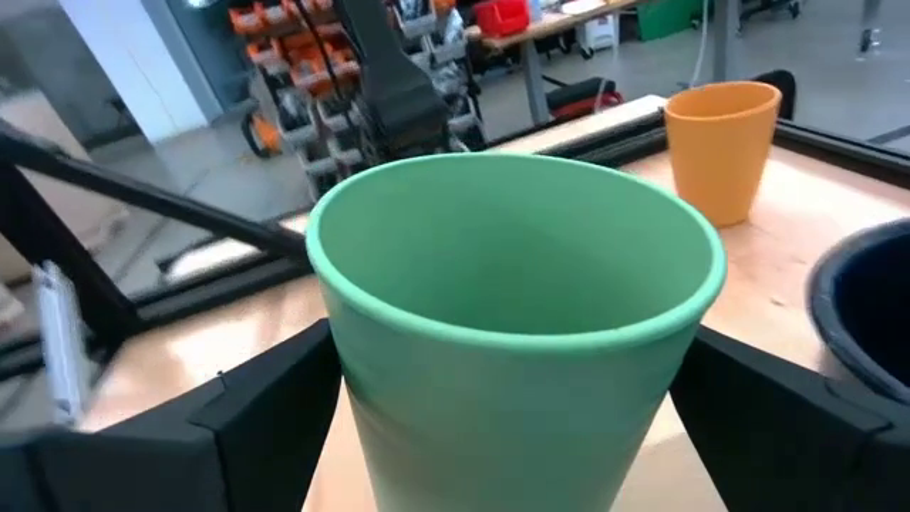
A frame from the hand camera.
Operator: Relative to my gripper, is the dark mug located at x=869, y=307 on the left or the right?
Robot: right
Operator: Sighting down the gripper, is the green cup located at x=514, y=313 within 1.2 inches of that line?
Robot: yes
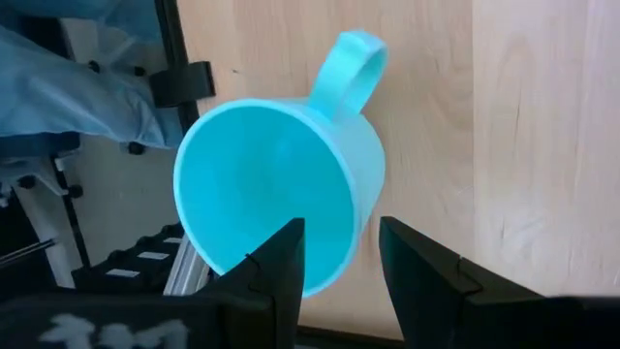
Operator: Relative to my gripper, is the bright blue mug located at x=281, y=184 on the left or the right?
Robot: left
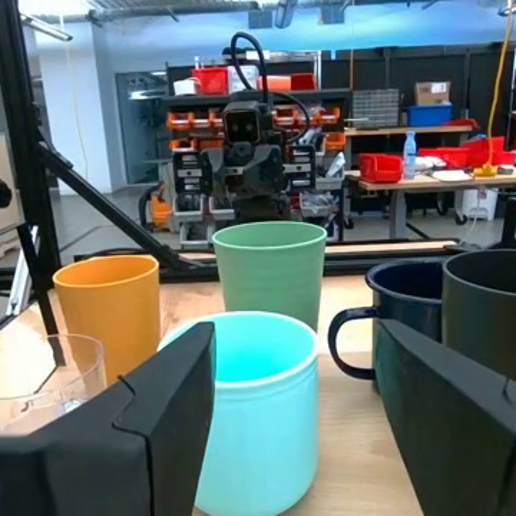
Operator: Relative to my gripper, is the blue mug located at x=247, y=409 on the left or the right?
Robot: left
